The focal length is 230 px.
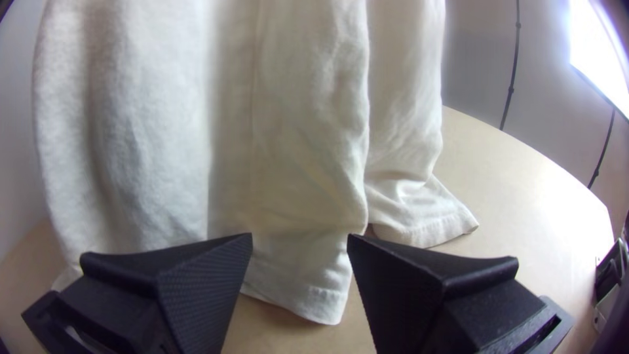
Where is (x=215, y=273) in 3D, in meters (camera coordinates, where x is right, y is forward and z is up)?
(-0.028, 0.069, -0.031)

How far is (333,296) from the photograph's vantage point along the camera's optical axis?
0.387ft

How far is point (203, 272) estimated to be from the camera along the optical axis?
0.060 m

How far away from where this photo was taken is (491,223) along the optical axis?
156mm

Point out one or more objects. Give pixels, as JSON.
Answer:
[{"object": "hanging shirt", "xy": [288, 130]}]

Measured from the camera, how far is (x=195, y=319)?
5.3cm

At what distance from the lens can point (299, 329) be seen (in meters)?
0.119

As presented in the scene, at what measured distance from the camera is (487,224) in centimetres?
15.7

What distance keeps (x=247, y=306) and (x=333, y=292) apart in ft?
0.195

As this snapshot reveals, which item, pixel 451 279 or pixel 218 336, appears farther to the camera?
pixel 218 336

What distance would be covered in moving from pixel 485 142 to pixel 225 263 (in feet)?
1.277

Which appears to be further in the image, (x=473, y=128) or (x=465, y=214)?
(x=473, y=128)

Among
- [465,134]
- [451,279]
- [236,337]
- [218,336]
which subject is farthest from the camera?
[465,134]

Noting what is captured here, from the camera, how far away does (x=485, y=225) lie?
0.515 ft

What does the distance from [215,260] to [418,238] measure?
0.153m

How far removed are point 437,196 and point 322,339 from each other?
0.163 metres

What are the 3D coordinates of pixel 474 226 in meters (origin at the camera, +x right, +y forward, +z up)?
(0.161, 0.158, -0.041)

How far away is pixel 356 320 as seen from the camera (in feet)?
0.391
